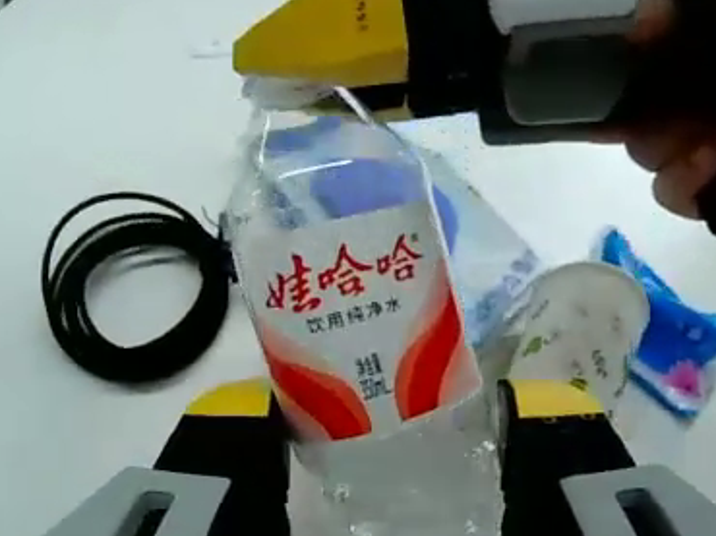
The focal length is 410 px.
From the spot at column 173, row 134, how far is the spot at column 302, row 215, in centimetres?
27.3 centimetres
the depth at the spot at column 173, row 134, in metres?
0.295 metres
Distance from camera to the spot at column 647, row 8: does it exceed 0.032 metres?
yes
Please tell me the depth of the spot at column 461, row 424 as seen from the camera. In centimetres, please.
8.9 centimetres
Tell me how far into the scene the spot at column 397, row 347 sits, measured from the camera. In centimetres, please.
8.1 centimetres
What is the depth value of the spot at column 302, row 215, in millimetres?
80 millimetres
